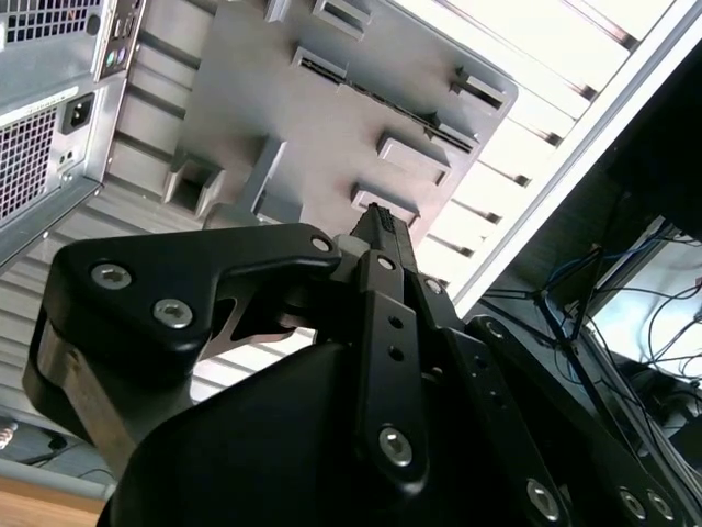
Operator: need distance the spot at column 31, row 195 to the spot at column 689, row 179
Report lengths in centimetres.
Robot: 123.8 cm
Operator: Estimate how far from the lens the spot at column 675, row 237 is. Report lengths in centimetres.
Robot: 113.0 cm
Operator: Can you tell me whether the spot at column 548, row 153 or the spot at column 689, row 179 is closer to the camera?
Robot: The spot at column 548, row 153
